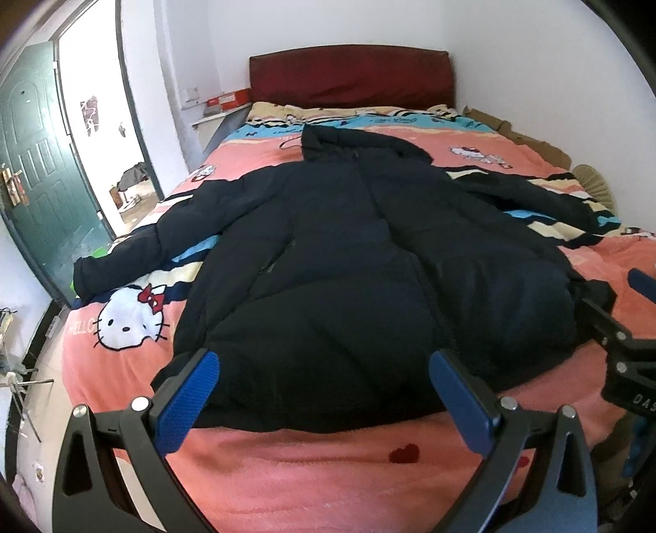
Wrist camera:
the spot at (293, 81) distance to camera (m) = 1.320
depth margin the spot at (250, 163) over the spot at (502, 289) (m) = 0.551
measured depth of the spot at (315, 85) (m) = 1.337
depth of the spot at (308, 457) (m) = 0.173
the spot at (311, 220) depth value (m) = 0.357
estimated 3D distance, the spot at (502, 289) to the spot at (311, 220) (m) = 0.265
